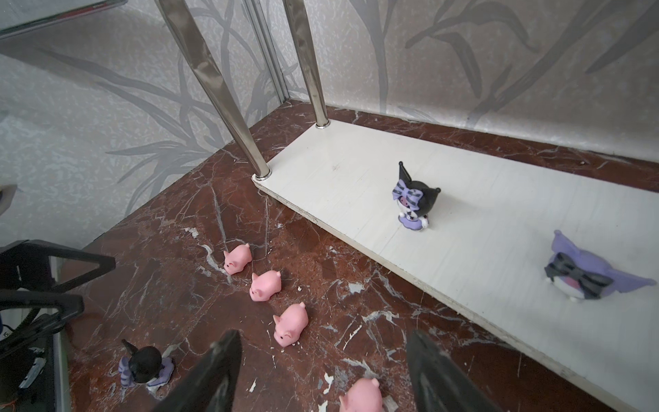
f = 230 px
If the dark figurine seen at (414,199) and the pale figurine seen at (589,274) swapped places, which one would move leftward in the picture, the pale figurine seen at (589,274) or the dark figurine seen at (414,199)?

The pale figurine.

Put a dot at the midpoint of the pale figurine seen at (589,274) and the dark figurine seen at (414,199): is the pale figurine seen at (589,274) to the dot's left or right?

Right.

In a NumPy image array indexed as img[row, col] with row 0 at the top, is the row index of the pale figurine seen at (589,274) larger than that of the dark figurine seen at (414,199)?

Yes.

